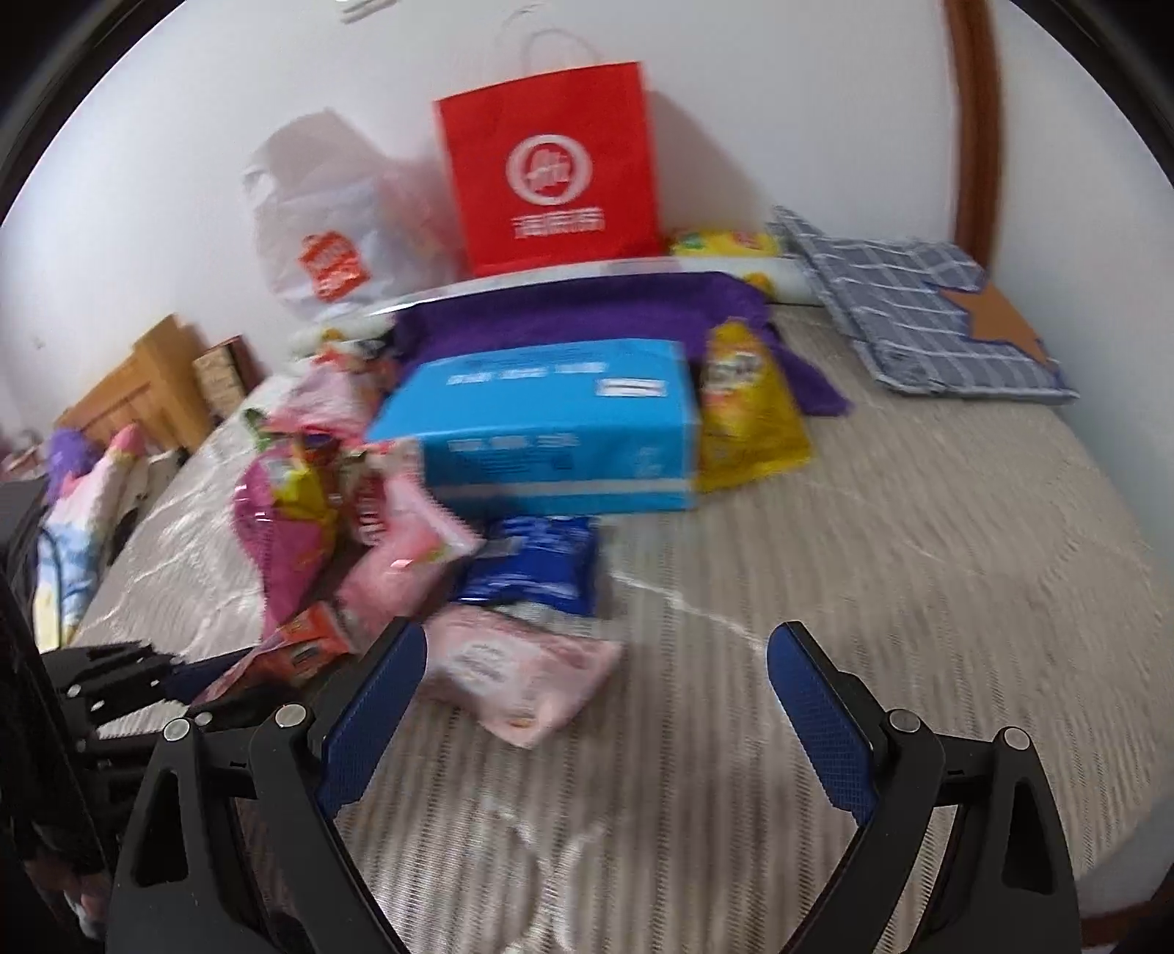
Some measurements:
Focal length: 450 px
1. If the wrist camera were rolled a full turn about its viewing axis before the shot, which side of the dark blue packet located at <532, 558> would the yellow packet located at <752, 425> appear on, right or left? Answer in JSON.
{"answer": "right"}
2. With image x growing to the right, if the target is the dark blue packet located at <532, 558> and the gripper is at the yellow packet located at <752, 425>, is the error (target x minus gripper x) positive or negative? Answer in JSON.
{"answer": "negative"}
